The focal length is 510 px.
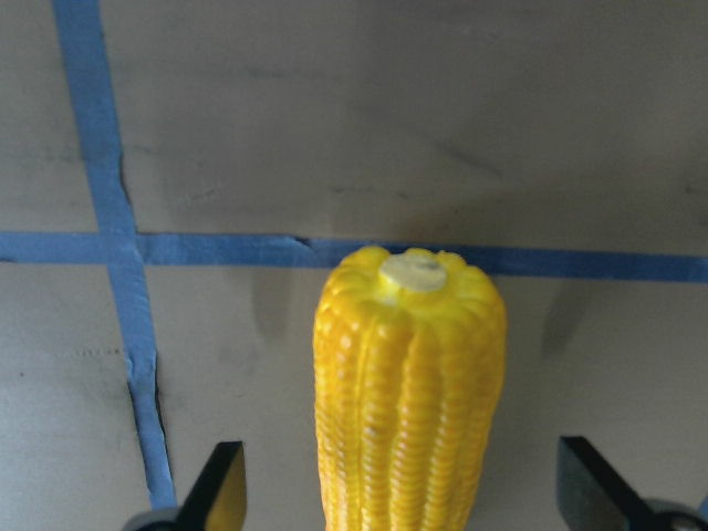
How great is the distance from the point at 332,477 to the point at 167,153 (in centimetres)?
10.0

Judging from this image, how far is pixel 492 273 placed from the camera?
0.157 m

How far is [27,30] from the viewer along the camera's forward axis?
0.374ft

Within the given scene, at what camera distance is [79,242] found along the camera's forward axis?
0.143m

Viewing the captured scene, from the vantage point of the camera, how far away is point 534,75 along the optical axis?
127 millimetres

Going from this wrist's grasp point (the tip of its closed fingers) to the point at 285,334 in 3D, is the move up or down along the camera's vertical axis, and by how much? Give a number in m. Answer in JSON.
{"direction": "up", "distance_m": 0.036}

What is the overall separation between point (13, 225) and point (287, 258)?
7.4 cm

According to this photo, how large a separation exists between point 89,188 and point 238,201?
0.039 meters

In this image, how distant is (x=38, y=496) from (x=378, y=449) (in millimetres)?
155

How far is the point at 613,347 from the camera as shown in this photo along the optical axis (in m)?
0.176

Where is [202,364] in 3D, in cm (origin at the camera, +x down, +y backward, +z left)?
(3.3, -16.8, 5.1)

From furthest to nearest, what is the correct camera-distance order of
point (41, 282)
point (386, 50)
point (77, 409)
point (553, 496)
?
point (553, 496), point (77, 409), point (41, 282), point (386, 50)

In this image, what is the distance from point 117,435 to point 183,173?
10.7 cm

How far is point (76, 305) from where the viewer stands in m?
0.153

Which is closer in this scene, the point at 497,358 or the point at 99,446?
the point at 497,358

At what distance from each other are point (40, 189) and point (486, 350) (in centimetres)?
12.1

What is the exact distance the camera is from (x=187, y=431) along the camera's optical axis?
0.185m

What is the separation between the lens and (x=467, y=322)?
0.118 meters

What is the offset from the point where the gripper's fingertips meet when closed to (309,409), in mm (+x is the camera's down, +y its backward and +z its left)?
(-7, -22, 30)

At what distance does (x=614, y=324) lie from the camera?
0.171 metres

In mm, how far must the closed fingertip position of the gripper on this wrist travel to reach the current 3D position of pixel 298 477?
60

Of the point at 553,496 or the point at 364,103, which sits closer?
the point at 364,103

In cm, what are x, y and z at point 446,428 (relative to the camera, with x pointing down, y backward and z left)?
(3.9, -12.2, -2.1)

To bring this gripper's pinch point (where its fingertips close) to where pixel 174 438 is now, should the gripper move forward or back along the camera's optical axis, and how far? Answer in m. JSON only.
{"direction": "forward", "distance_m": 0.025}

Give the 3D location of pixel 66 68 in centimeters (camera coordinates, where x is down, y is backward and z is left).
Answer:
(-4.6, -11.9, 6.8)

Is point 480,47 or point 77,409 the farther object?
point 77,409

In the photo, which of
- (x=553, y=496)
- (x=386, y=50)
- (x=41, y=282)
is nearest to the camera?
(x=386, y=50)
